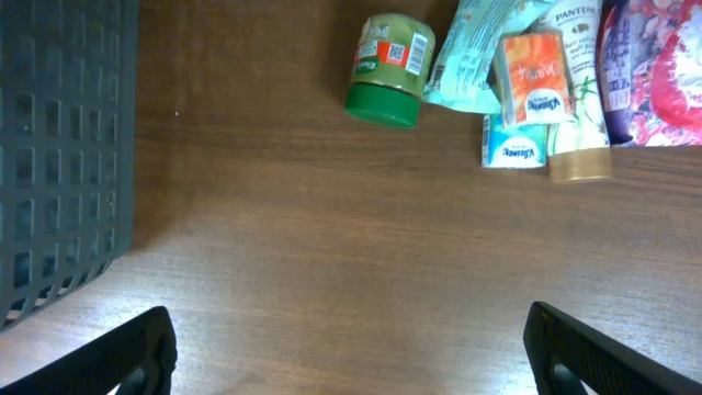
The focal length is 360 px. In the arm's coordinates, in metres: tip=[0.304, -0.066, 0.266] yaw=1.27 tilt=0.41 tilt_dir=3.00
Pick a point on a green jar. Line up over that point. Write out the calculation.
Green jar: pixel (391, 66)
Going straight down, the gripper lands at: (369, 218)
Gap right in the picture ≈ 0.017 m
Gap up in the picture ≈ 0.134 m
Picture right, in the arm's axes = (cos(yaw), sin(yaw)) = (cos(1.27), sin(1.27)) = (0.296, 0.955)
Picture up, in the arm's axes = (-sin(yaw), cos(yaw)) = (-0.955, 0.296)
Move = gap right × picture right + gap up × picture up = 0.017 × (0.296, 0.955) + 0.134 × (-0.955, 0.296) = (-0.123, 0.056) m
Target = tip + move = (0.304, -0.066) + (-0.123, 0.056) = (0.181, -0.010) m
Distance to move = √((-0.123)² + 0.056²) = 0.135 m
Lined up before the move (within 0.02 m)? 0.135 ≥ 0.02, so no
